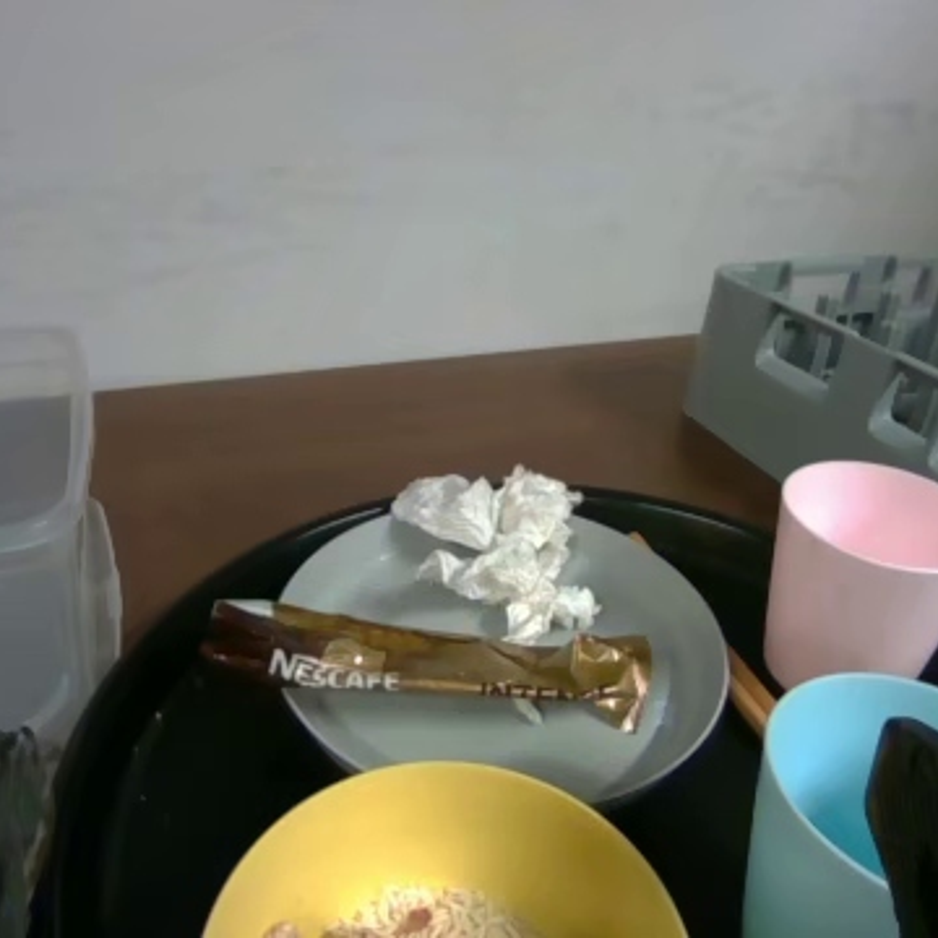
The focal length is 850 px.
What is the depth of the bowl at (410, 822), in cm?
23.2
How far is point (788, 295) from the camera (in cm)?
60.4
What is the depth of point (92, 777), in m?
0.280
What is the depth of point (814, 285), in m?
0.631
